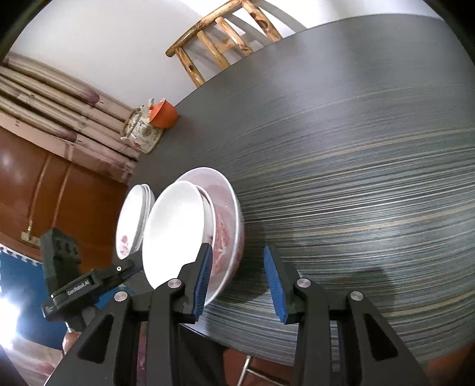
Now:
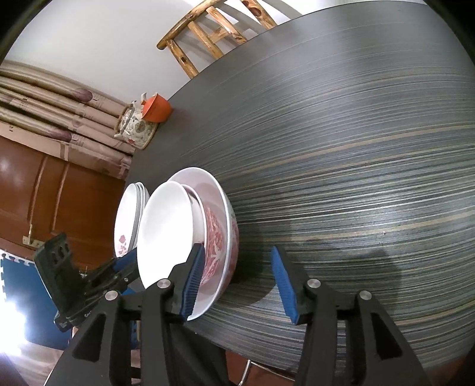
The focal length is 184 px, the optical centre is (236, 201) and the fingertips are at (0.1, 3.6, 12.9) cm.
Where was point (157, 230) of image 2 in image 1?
[165, 228]
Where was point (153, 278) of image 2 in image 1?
[160, 279]
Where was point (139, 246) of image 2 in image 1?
[145, 245]
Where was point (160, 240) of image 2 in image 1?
[167, 236]
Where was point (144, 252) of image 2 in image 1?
[150, 251]
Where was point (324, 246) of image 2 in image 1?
[323, 242]
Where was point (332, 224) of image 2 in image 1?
[329, 221]
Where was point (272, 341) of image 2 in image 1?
[275, 335]
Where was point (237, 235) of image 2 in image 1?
[244, 232]
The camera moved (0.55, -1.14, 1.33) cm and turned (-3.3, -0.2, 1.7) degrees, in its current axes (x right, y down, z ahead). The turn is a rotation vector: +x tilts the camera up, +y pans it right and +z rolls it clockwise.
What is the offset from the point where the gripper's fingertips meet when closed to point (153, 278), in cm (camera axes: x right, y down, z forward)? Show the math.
In image 1: (160, 279)
Lens distortion: too large to triangulate
Estimated depth ~ 15.8 cm
Right of the camera ~ -8.4 cm
Down from the camera ~ 7.8 cm
Offset = (right, down, depth) - fingertips = (-8.4, 7.8, 15.8) - (0.1, 3.6, 12.9) = (-8.5, 4.2, 2.9) cm
Would closing now pinch that exact spot? no
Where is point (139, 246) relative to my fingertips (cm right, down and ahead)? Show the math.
In image 1: (145, 245)
Lens distortion: too large to triangulate
Estimated depth ~ 17.7 cm
Right of the camera ~ -10.7 cm
Down from the camera ~ 5.0 cm
Offset = (right, down, depth) - fingertips = (-10.7, 5.0, 17.7) - (0.1, 3.6, 12.9) = (-10.8, 1.4, 4.8) cm
Would closing now pinch that exact spot? no
